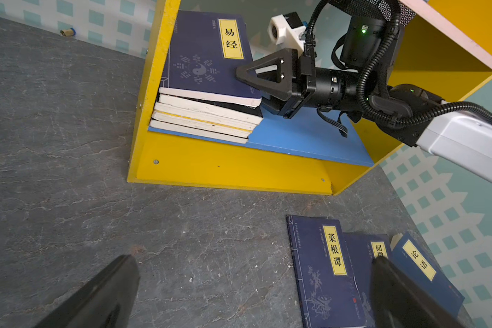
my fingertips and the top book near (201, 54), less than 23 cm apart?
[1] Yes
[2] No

[2]

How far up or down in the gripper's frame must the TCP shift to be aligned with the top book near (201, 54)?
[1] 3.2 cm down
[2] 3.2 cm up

[2]

